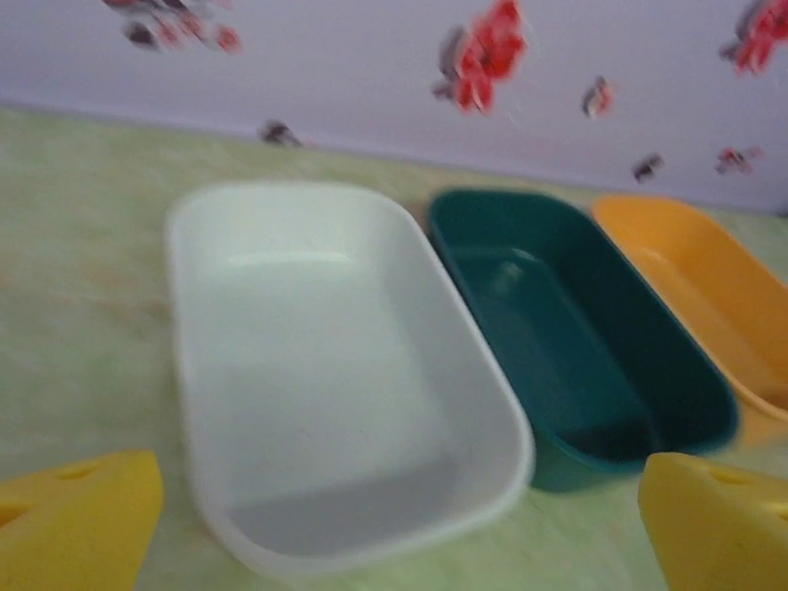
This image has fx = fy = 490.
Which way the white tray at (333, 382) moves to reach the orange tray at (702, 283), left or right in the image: right.
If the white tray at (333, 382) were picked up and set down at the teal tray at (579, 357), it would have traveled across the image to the right.
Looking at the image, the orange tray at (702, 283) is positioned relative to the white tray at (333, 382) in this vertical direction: up.
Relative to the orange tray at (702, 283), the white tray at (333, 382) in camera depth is closer.
